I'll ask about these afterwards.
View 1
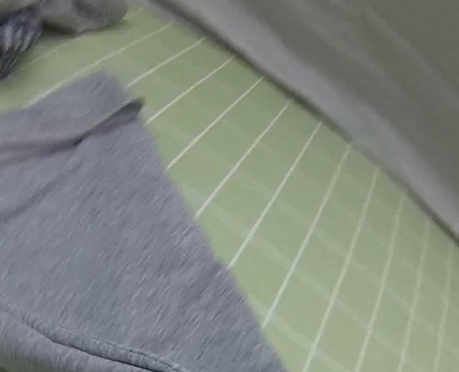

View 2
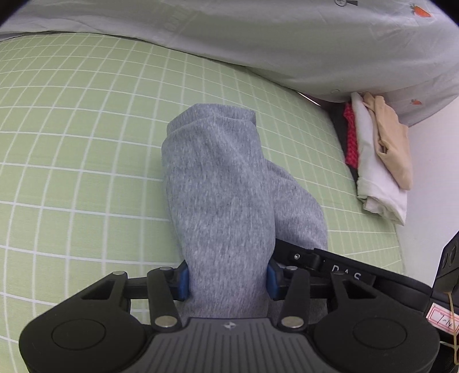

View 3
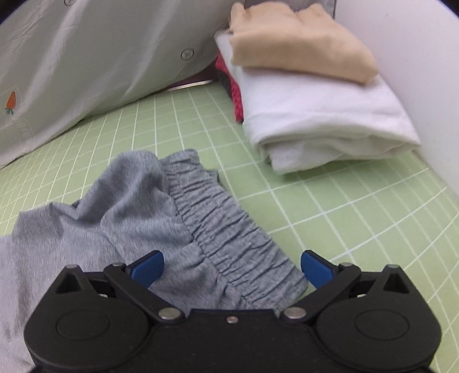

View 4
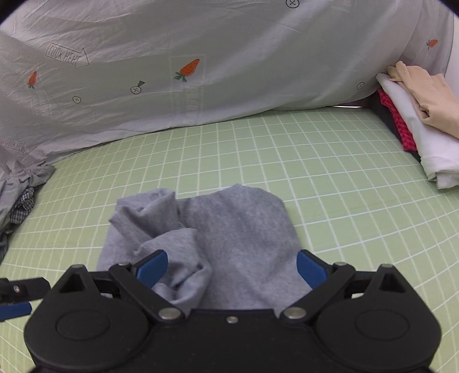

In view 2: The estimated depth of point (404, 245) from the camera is 52.7 centimeters.
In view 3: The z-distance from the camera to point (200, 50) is 35.3 centimeters.
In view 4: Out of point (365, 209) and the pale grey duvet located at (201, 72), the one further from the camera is the pale grey duvet located at (201, 72).
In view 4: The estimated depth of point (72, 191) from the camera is 40.0 centimeters.
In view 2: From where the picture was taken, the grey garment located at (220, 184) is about 13.1 centimeters away.
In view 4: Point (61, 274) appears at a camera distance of 25.7 centimeters.
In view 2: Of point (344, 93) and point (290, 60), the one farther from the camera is point (344, 93).
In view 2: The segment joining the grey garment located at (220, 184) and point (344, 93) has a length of 56.9 centimeters.
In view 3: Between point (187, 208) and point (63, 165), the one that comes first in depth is point (187, 208).
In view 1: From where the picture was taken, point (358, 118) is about 44.1 centimeters away.
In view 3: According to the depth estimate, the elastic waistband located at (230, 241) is 14.3 centimeters from the camera.
